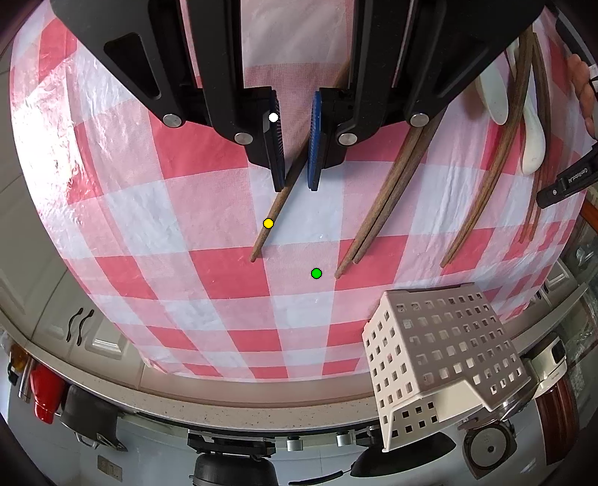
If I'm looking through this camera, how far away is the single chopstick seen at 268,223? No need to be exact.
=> About 15 centimetres
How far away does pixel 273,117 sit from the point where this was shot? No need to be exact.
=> About 7 centimetres
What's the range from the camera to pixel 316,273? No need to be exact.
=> About 18 centimetres
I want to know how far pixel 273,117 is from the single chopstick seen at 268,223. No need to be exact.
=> About 9 centimetres
